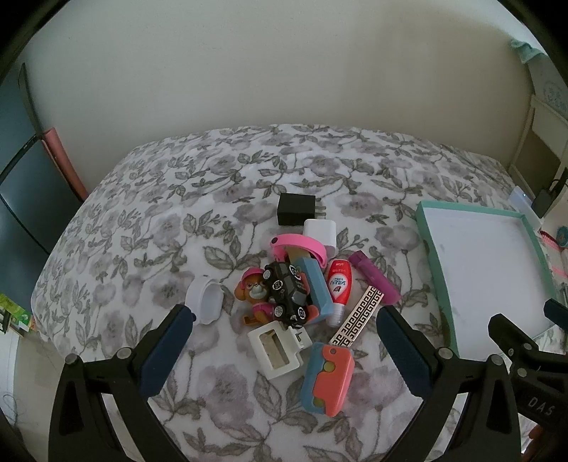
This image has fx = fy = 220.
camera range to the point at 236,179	39 cm
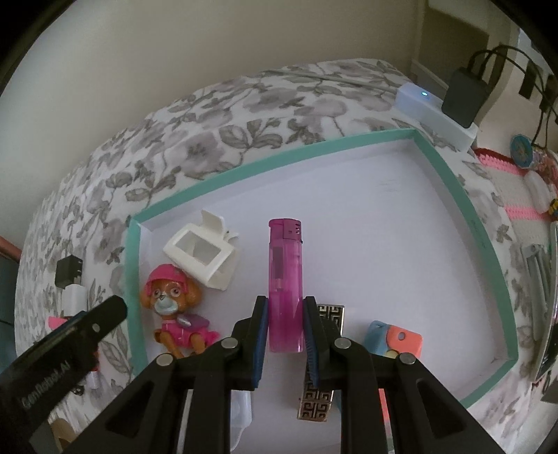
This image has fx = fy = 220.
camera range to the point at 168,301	13 cm
